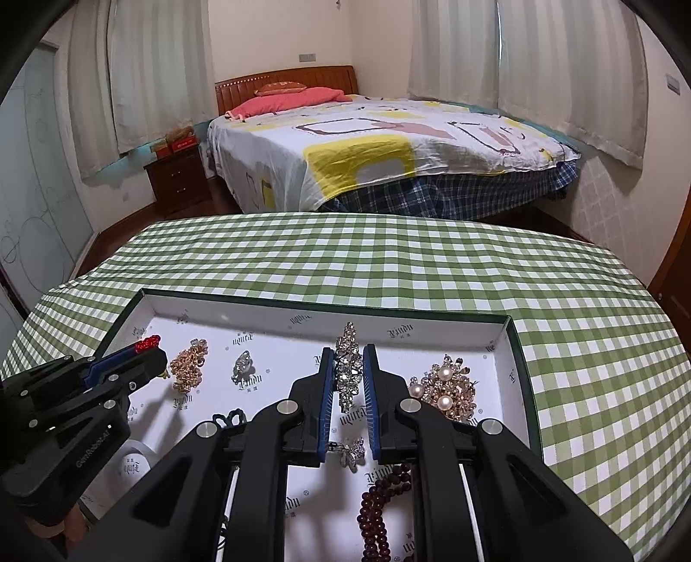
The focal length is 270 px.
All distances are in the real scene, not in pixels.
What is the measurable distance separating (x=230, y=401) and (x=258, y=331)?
0.064m

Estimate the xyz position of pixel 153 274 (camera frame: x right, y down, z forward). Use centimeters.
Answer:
(-27.6, -2.1, 29.7)

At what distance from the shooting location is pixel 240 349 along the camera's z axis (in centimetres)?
19.4

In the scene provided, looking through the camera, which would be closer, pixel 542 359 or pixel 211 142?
pixel 542 359

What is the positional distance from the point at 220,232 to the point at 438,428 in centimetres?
41.5

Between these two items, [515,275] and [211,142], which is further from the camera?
[211,142]

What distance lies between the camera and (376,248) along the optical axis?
1.025ft

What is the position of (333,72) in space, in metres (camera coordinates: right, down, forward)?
(-0.162, -2.127, 1.953)

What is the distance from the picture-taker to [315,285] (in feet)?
0.839

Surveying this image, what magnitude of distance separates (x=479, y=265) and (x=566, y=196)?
4.628 ft

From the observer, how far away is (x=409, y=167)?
46.2cm

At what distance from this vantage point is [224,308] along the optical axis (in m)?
0.199

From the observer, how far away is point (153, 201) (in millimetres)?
1815

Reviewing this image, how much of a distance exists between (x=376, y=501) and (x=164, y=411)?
0.164 metres

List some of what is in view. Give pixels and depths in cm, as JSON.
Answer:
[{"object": "pearl brooch", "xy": [445, 389], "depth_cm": 15.0}, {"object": "gold brooch", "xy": [188, 365], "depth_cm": 18.1}, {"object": "long crystal brooch", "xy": [348, 372], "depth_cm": 11.8}, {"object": "silver brooch", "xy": [243, 365], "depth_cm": 18.3}]

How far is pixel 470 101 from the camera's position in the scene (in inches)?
48.10

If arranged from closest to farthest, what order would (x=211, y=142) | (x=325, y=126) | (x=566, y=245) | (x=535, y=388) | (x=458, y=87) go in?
1. (x=535, y=388)
2. (x=566, y=245)
3. (x=325, y=126)
4. (x=458, y=87)
5. (x=211, y=142)

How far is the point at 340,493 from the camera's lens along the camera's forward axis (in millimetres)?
117
